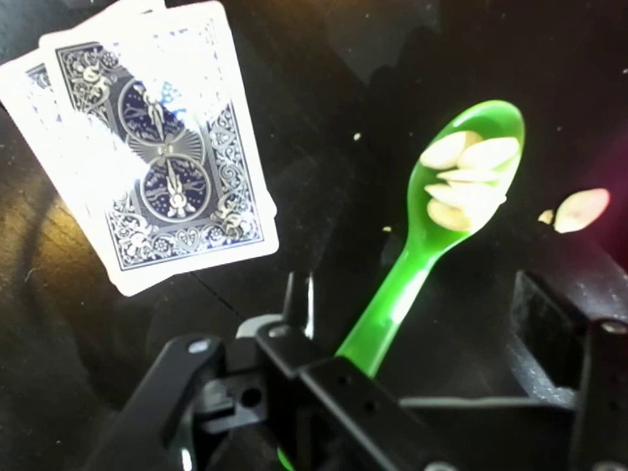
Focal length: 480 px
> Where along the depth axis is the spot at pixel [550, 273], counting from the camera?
18.2 centimetres.
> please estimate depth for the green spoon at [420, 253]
17.0 centimetres.
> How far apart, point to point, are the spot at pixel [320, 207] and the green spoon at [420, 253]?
4.0 centimetres.
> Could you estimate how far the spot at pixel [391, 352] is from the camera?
18.7 centimetres.
